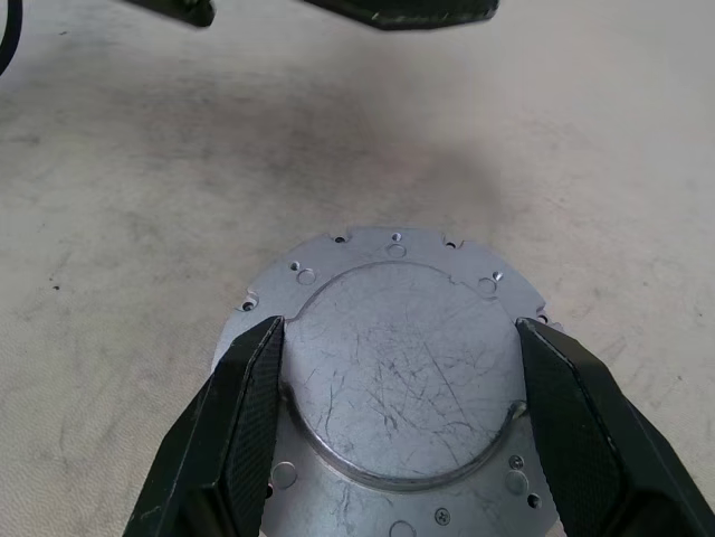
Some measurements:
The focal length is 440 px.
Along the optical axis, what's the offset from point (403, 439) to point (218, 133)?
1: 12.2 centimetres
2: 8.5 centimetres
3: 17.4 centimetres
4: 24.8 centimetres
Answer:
2
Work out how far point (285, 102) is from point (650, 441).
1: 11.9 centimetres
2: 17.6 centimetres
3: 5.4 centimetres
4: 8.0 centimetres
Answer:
2
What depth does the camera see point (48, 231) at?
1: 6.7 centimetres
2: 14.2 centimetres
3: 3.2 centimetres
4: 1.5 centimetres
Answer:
2
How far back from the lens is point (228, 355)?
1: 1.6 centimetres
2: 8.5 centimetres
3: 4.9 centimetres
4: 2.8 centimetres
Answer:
2
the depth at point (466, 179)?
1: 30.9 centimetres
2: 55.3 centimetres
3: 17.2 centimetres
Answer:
3
